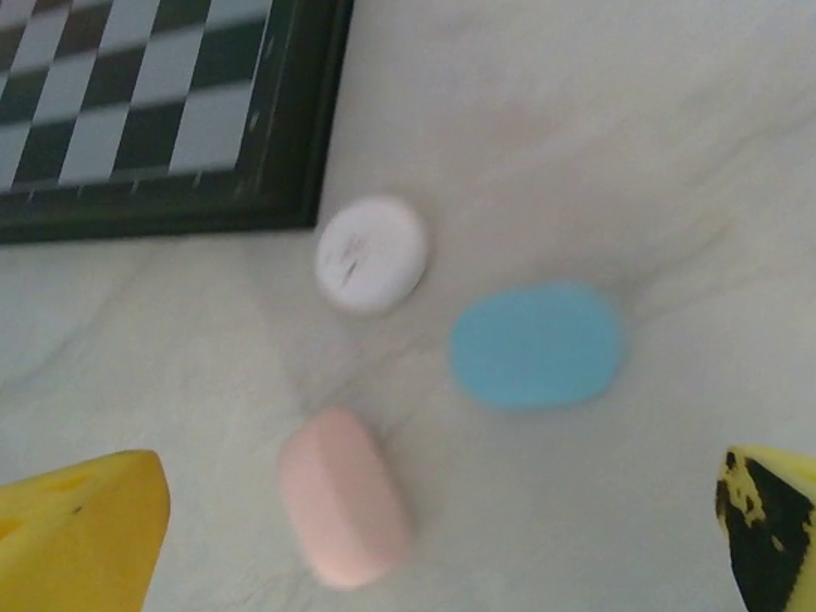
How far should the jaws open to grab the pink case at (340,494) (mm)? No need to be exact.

37

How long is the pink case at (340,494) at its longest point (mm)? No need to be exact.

57

